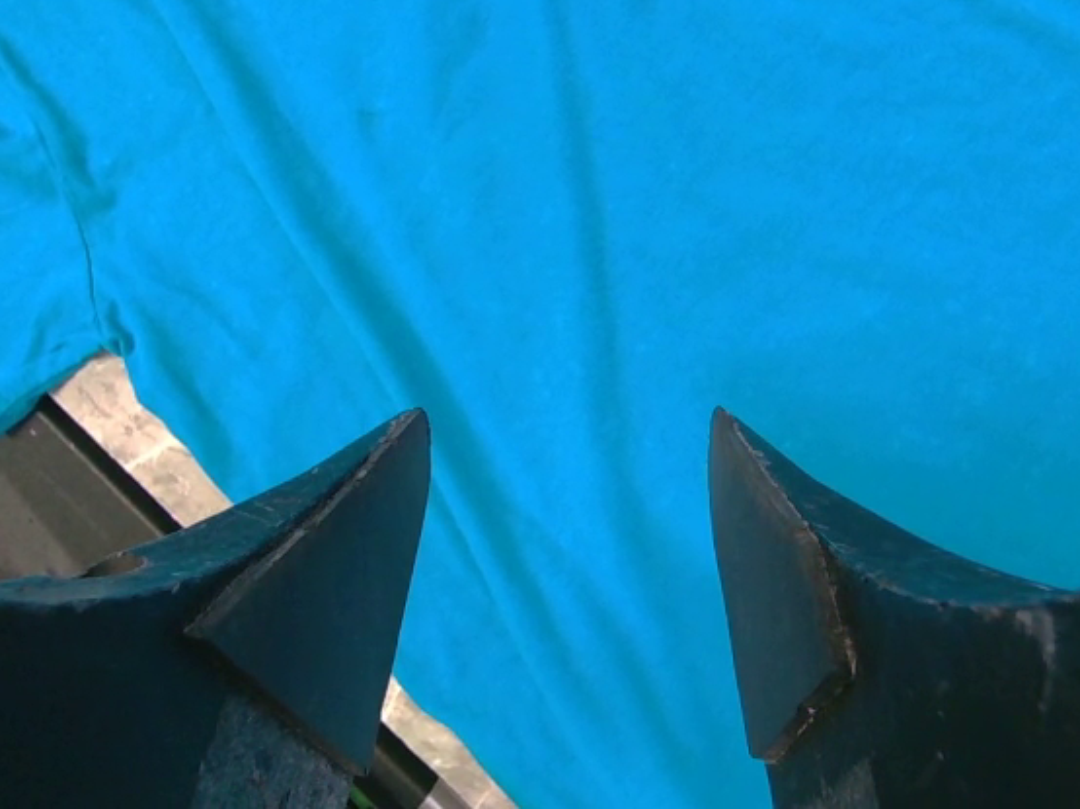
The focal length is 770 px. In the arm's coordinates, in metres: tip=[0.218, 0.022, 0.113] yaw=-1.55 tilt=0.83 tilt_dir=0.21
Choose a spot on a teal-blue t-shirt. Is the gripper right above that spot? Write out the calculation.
Teal-blue t-shirt: pixel (566, 164)
Where the gripper would land: (644, 372)
Offset right in the image ≈ -0.026 m
Offset up in the image ≈ 0.069 m
Image right, in the arm's axes = (cos(yaw), sin(yaw)) = (cos(-1.55), sin(-1.55)) = (0.021, -1.000)
Image up, in the arm's axes = (-sin(yaw), cos(yaw)) = (1.000, 0.021)
Move = offset right × image right + offset up × image up = -0.026 × (0.021, -1.000) + 0.069 × (1.000, 0.021) = (0.068, 0.027) m
Target = tip + move = (0.218, 0.022) + (0.068, 0.027) = (0.286, 0.049) m
Distance to move = √(0.068² + 0.027²) = 0.073 m
Lined up (within 0.02 m)? 0.073 ≥ 0.02, so no
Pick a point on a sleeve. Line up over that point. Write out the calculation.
Sleeve: pixel (24, 310)
Where the gripper would land: (644, 372)
Offset right in the image ≈ -0.245 m
Offset up in the image ≈ 0.019 m
Image right, in the arm's axes = (cos(yaw), sin(yaw)) = (cos(-1.55), sin(-1.55)) = (0.021, -1.000)
Image up, in the arm's axes = (-sin(yaw), cos(yaw)) = (1.000, 0.021)
Move = offset right × image right + offset up × image up = -0.245 × (0.021, -1.000) + 0.019 × (1.000, 0.021) = (0.014, 0.245) m
Target = tip + move = (0.218, 0.022) + (0.014, 0.245) = (0.232, 0.267) m
Distance to move = √(0.014² + 0.245²) = 0.245 m
Already lined up (within 0.02 m)? 0.245 ≥ 0.02, so no
